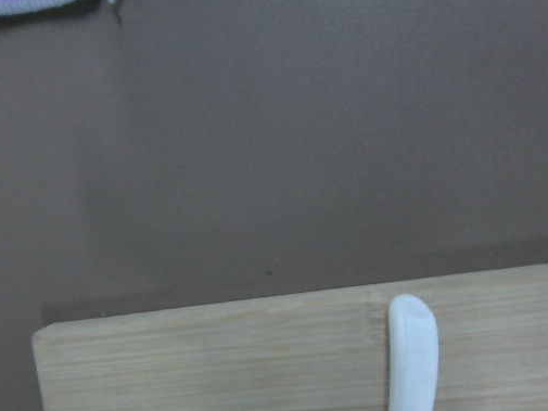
### Give me the range from the camera to point (x=98, y=240). Tell me briefly.
21.2cm or so.

### Is the separation between point (x=418, y=282) and the camera under 9cm?
no

### 31cm: is point (x=310, y=332) farther than that from the camera?
no

